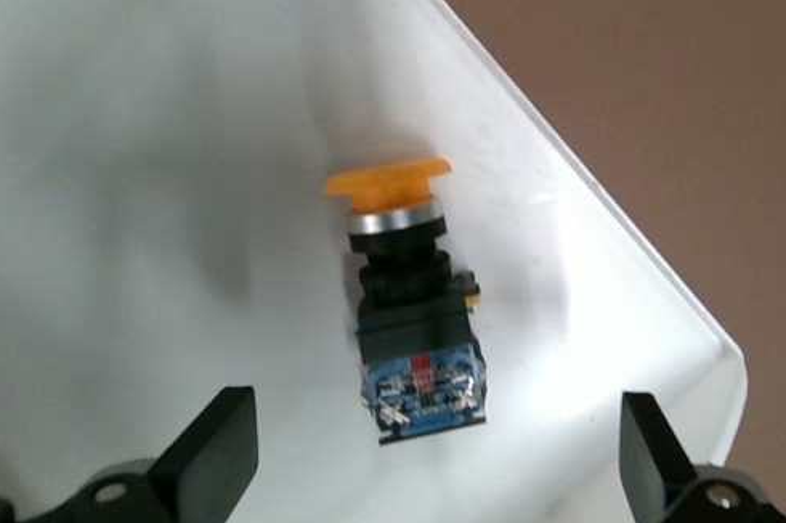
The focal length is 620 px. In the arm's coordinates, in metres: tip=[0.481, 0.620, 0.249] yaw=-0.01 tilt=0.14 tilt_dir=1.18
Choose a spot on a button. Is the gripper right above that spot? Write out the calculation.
Button: at (406, 300)
Where the gripper would land: (444, 384)
Offset right in the image ≈ -0.011 m
Offset up in the image ≈ 0.025 m
Image right, in the arm's axes = (cos(yaw), sin(yaw)) = (cos(-0.01), sin(-0.01)) = (1.000, -0.010)
Image up, in the arm's axes = (-sin(yaw), cos(yaw)) = (0.010, 1.000)
Move = offset right × image right + offset up × image up = -0.011 × (1.000, -0.010) + 0.025 × (0.010, 1.000) = (-0.011, 0.025) m
Target = tip + move = (0.481, 0.620) + (-0.011, 0.025) = (0.470, 0.645) m
Length of the move = √((-0.011)² + 0.025²) = 0.027 m
Lined up (within 0.02 m)? 0.027 ≥ 0.02, so no
